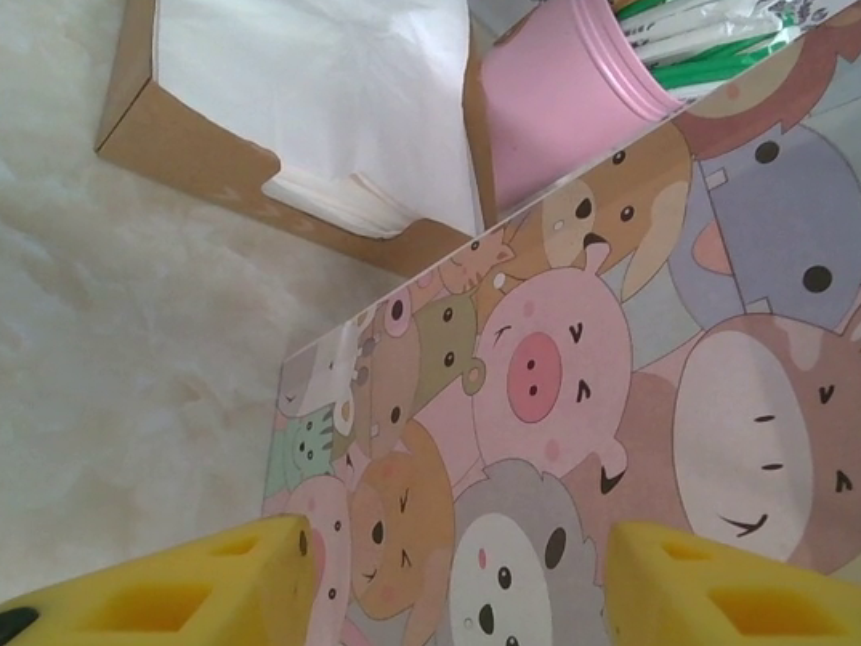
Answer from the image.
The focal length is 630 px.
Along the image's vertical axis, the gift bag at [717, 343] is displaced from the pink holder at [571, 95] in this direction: down.
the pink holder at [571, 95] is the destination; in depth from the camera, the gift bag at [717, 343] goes farther
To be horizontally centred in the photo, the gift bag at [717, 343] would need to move left.
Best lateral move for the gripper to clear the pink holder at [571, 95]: left.
